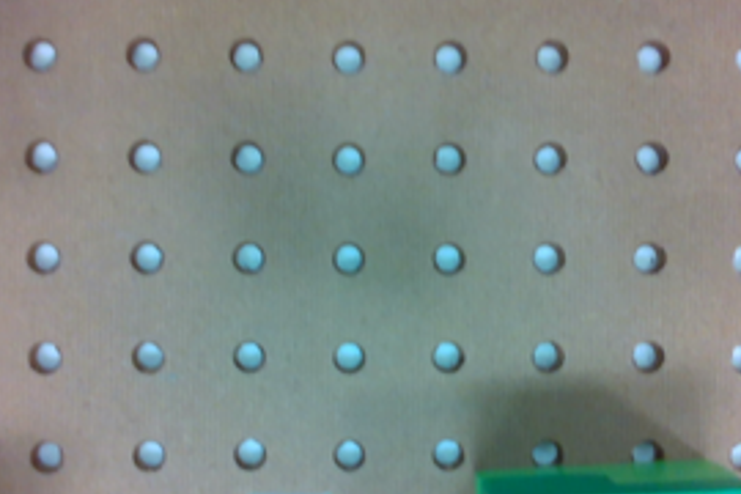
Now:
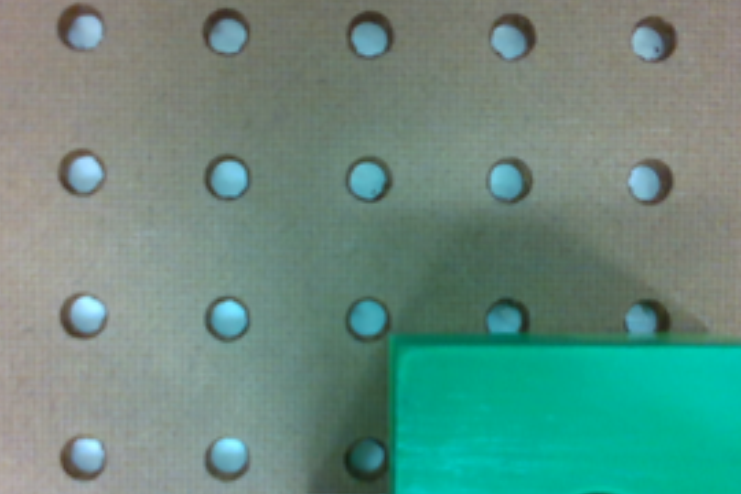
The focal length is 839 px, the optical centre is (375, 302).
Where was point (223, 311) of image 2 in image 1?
[345, 449]
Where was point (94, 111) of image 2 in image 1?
[257, 314]
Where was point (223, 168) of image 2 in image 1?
[346, 350]
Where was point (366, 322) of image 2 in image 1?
[446, 455]
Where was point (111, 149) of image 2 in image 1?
[269, 340]
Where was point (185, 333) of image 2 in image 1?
[320, 466]
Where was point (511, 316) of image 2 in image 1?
[550, 450]
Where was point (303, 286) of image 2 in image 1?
[402, 433]
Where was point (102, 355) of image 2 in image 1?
[263, 482]
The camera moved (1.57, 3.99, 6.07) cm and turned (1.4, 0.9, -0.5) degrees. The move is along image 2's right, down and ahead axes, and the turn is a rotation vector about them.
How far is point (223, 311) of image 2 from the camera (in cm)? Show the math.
Match in image 1: (345, 449)
Lens distortion: small
With the camera's turn undone = (345, 449) rotated by (-1.4, -0.9, 0.5) degrees = (330, 470)
Disparity in y = 470 - 311 = 159 px
Pixels from centre = 470 - 302 = 168 px
Depth = (focal length × move down - pixels from centre × move ahead) / disparity = (839 × 3.99 - 168 × 6.07) / 159 = (3347.61 - 1019.76) / 159 = 2327.85 / 159 = 14.6 cm
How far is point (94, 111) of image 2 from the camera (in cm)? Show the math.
Match in image 1: (257, 314)
Lens distortion: small
With the camera's turn undone = (257, 314) rotated by (-1.4, -0.9, 0.5) degrees = (243, 333)
Disparity in y = 333 - 111 = 222 px
Pixels from centre = 333 - 302 = 31 px
Depth = (focal length × move down - pixels from centre × move ahead) / disparity = (839 × 3.99 - 31 × 6.07) / 222 = (3347.61 - 188.17) / 222 = 3159.44 / 222 = 14.2 cm
